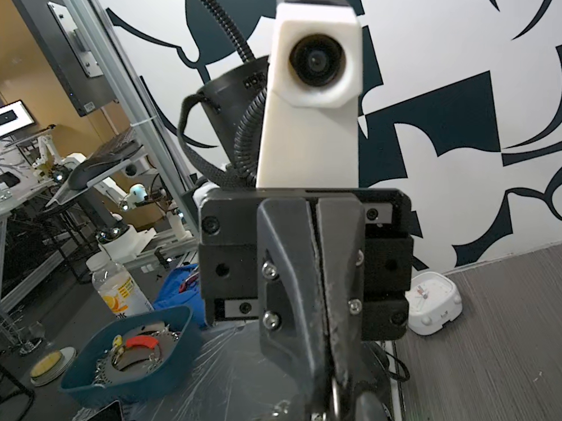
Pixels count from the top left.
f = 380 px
1. Is the blue bin at x=166, y=378 narrow enough for a 470mm grip?
1) No
2) Yes
2) Yes
2. Which horizontal direction should the blue bin at x=166, y=378 be moved so that it is in the centre of the image, not off to one side?
1) left
2) right
2) right
